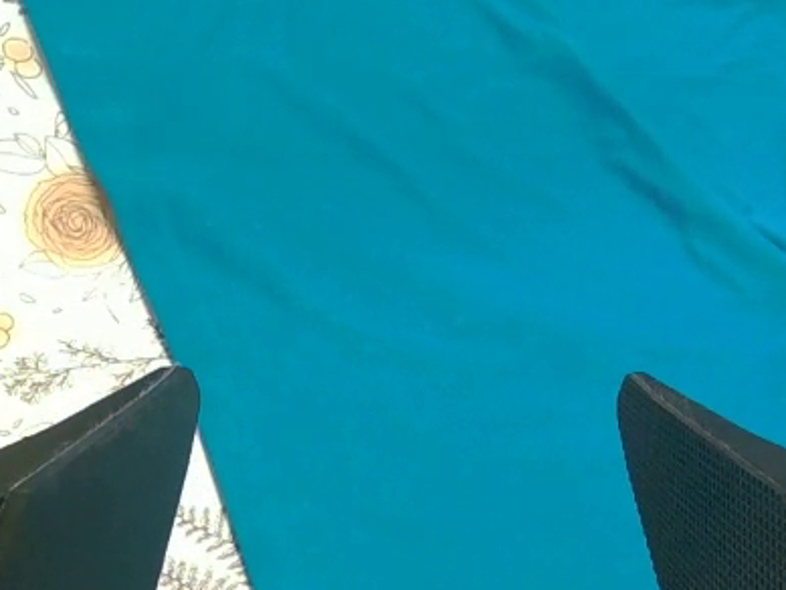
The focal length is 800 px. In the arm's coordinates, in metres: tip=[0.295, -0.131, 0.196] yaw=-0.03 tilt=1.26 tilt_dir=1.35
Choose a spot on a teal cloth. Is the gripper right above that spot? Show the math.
Teal cloth: pixel (453, 160)
Where the gripper would land: (150, 469)
Offset right in the picture ~ 0.132 m
Offset up in the picture ~ 0.163 m
Picture right, in the arm's axes = (cos(yaw), sin(yaw)) = (cos(-0.03), sin(-0.03)) = (1.000, -0.030)
Picture up, in the arm's axes = (-sin(yaw), cos(yaw)) = (0.030, 1.000)
Move = offset right * picture right + offset up * picture up = 0.132 * (1.000, -0.030) + 0.163 * (0.030, 1.000) = (0.137, 0.159) m
Goal = tip + move = (0.295, -0.131) + (0.137, 0.159) = (0.432, 0.028) m
Length of the move = sqrt(0.137**2 + 0.159**2) = 0.210 m
Lined up (within 0.02 m)? 0.210 >= 0.02, so no
